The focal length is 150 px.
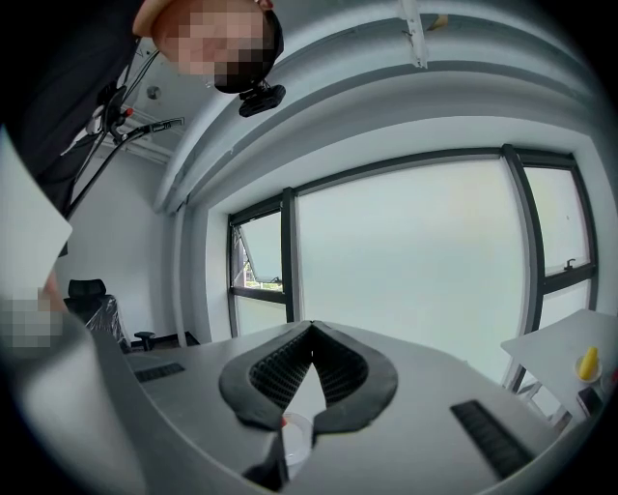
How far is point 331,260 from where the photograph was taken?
0.99 meters

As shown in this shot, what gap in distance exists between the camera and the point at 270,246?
4.762ft

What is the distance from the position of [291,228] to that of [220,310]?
1230mm

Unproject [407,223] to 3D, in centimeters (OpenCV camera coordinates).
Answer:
(56.7, -13.6, 75.9)

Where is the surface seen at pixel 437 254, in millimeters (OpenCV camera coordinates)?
(707, 43, 664)

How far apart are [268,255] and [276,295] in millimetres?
517

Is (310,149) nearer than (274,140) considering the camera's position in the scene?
Yes

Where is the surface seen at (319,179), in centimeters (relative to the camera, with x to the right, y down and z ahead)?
(5.8, -49.4, 100.7)

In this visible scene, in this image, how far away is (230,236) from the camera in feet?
5.06

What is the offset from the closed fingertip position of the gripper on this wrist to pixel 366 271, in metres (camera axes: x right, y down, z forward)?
(0.350, 0.097, 0.762)

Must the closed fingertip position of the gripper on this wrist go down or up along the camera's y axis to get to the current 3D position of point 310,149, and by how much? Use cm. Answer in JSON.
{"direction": "up", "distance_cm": 59.7}

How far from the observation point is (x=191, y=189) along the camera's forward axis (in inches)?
45.79

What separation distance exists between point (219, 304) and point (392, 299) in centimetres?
163.4

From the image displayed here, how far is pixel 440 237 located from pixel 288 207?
3.415ft

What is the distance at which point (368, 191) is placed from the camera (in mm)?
886

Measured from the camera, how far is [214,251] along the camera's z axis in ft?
4.58

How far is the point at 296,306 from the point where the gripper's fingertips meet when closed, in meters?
1.01

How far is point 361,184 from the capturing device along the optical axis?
0.91 metres

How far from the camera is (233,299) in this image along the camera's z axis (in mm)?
1481

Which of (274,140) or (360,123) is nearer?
(360,123)

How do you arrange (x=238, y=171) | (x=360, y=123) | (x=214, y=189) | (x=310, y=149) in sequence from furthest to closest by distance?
1. (x=214, y=189)
2. (x=238, y=171)
3. (x=310, y=149)
4. (x=360, y=123)

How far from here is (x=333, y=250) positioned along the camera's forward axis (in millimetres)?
986

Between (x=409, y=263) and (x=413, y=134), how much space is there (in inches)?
27.32

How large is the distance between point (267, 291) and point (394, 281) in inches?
37.48

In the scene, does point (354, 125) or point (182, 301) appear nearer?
point (354, 125)

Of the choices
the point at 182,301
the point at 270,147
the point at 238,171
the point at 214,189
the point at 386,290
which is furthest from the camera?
the point at 182,301

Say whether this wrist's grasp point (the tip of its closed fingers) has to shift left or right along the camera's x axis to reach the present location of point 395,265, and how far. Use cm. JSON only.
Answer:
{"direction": "right", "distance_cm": 50.0}
